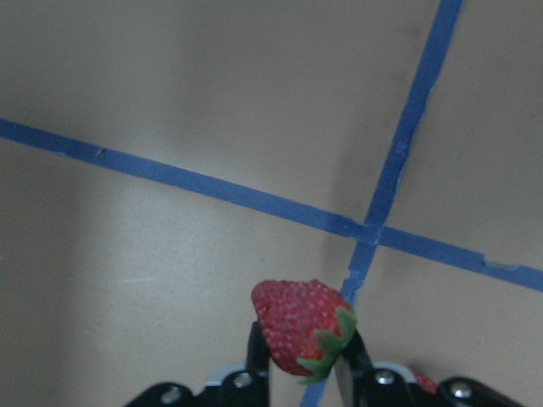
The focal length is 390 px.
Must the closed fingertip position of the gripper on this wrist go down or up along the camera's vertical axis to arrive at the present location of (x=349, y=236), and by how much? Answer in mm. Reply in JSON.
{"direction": "up", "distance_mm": 43}

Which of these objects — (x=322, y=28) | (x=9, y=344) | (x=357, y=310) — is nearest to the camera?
(x=322, y=28)

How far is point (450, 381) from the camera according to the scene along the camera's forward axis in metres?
0.11

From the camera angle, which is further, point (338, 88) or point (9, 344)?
point (9, 344)

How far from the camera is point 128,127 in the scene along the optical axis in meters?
0.19

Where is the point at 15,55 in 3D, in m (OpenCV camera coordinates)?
(-0.124, -0.072, 0.188)

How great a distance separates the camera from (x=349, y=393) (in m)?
0.13

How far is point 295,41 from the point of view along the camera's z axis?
0.567ft

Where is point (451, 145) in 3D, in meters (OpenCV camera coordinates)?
(0.080, -0.027, 0.176)

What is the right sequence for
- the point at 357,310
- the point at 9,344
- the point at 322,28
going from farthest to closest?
the point at 9,344, the point at 357,310, the point at 322,28

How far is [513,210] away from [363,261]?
0.234ft

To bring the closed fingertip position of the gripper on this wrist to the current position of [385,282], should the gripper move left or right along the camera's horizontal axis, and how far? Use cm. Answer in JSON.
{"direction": "right", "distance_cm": 4.3}

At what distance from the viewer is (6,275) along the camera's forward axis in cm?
21.8

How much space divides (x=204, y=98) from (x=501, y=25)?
131 mm

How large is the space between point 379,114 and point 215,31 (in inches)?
3.22

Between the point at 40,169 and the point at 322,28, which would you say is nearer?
the point at 322,28

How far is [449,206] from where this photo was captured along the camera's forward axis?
18.2cm

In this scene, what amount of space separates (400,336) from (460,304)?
3.3 centimetres

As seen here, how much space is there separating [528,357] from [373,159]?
127mm

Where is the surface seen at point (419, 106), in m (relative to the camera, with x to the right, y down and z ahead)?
(0.065, -0.043, 0.173)

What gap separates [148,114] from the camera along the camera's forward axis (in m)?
0.19

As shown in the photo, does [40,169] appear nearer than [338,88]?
No

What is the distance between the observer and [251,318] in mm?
206

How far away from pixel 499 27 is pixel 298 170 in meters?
0.10

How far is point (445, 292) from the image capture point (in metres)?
0.19

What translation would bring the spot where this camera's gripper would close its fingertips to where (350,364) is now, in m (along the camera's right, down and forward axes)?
(0.013, -0.007, -0.035)

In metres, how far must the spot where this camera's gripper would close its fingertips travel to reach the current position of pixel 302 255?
0.05
